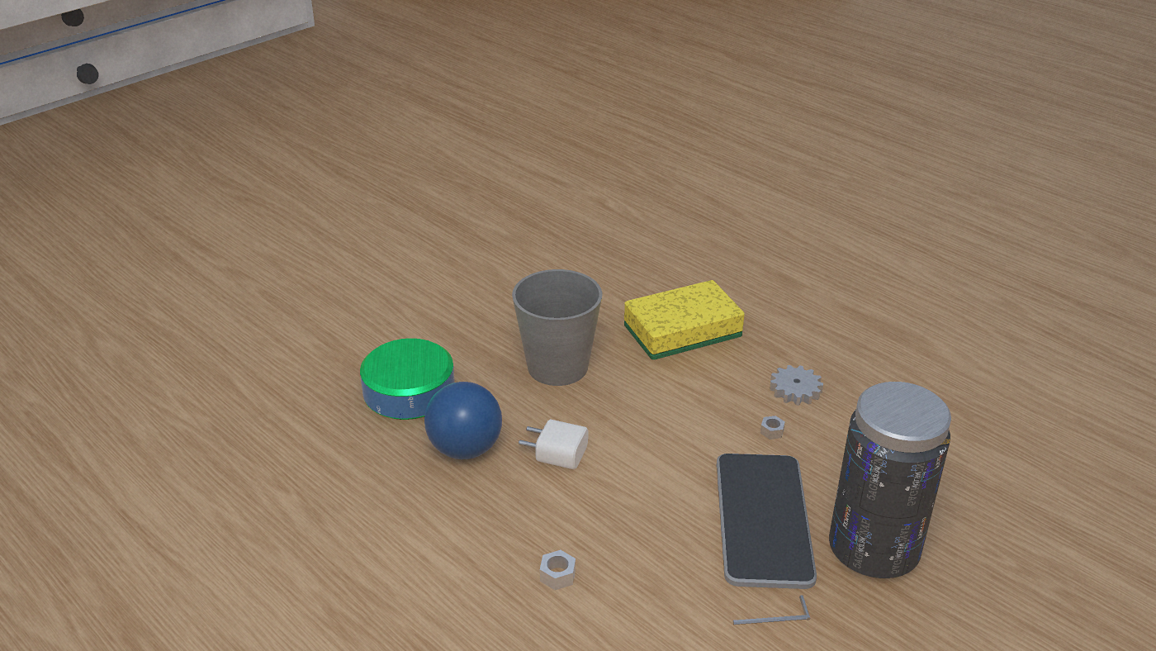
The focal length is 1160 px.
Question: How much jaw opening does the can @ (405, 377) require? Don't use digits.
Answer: Eight centimetres.

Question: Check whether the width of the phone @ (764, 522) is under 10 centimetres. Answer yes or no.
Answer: Yes.

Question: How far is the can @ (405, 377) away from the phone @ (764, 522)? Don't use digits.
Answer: Thirty-four centimetres.

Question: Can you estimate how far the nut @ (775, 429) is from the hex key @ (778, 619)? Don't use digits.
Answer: Twenty-one centimetres.

